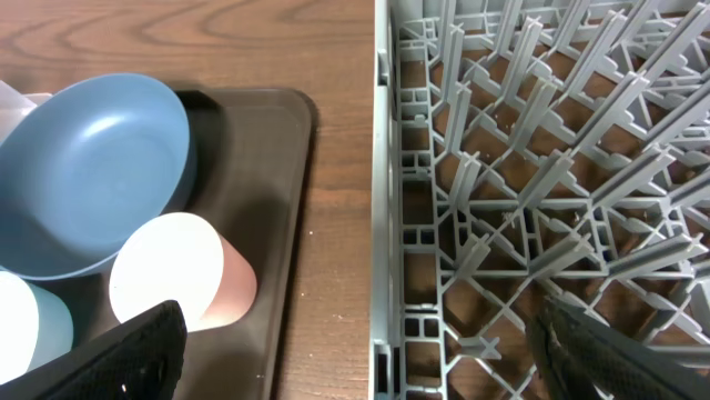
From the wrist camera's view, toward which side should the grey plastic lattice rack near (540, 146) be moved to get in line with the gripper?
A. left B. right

A

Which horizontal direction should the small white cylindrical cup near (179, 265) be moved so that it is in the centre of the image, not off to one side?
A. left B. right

B

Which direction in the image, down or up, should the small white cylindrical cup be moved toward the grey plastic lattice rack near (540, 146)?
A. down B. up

B

